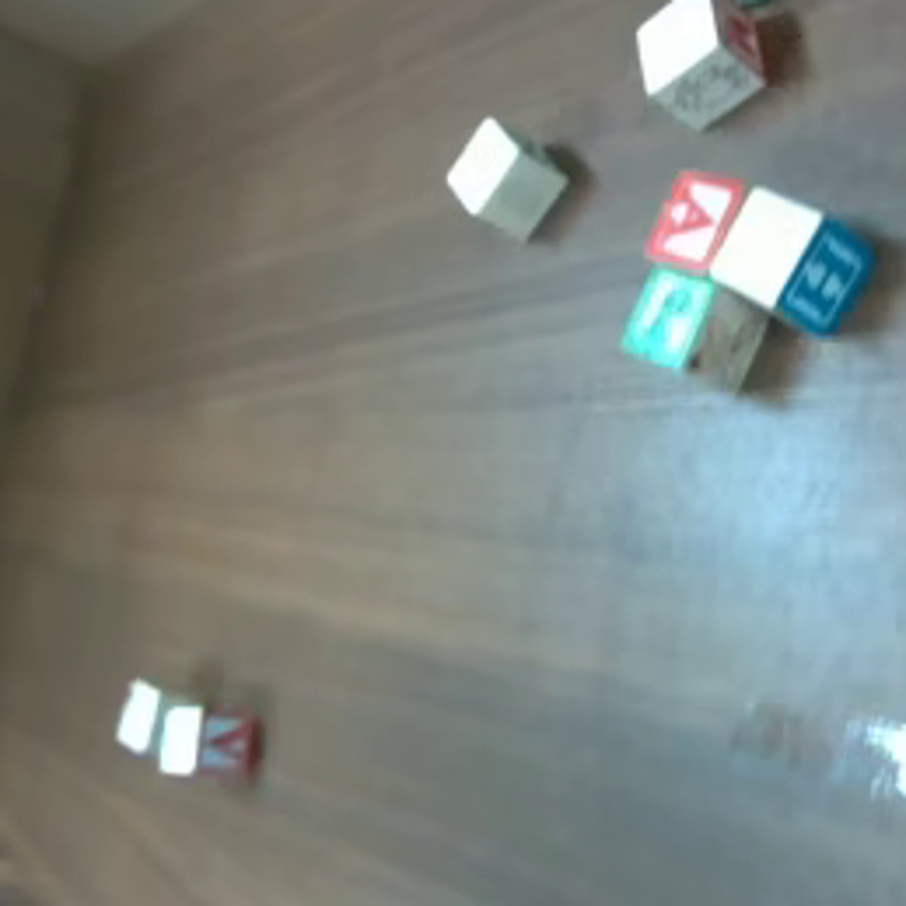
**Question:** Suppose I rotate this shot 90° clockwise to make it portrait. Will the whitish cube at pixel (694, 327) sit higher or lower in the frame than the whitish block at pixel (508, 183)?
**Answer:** lower

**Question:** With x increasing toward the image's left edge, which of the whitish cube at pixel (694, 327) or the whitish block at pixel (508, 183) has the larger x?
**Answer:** the whitish block

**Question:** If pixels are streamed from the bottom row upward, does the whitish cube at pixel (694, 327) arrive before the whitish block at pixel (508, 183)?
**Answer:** yes

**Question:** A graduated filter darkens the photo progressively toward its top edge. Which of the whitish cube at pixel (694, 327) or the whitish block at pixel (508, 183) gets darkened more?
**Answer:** the whitish block

